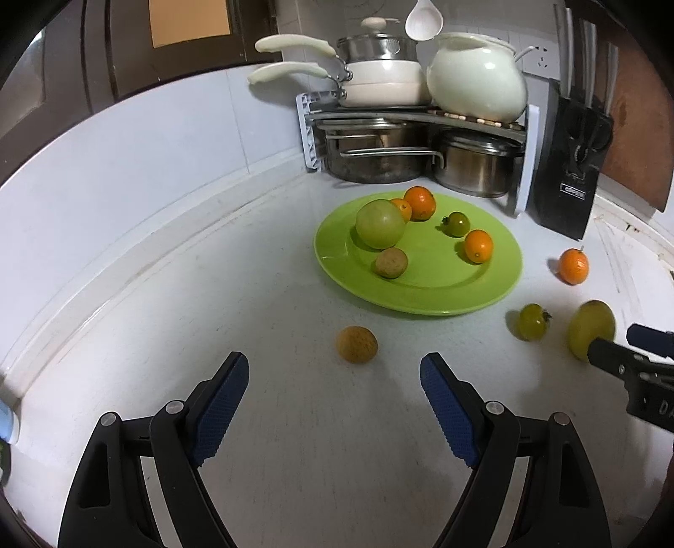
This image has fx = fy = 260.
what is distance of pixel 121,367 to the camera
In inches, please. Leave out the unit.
7.4
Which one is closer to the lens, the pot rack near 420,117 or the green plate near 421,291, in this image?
green plate
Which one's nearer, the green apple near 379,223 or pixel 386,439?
pixel 386,439
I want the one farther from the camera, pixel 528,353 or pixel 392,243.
pixel 392,243
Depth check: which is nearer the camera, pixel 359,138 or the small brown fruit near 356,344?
small brown fruit near 356,344
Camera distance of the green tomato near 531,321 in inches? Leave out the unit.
6.1
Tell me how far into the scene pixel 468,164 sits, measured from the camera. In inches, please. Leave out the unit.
13.1
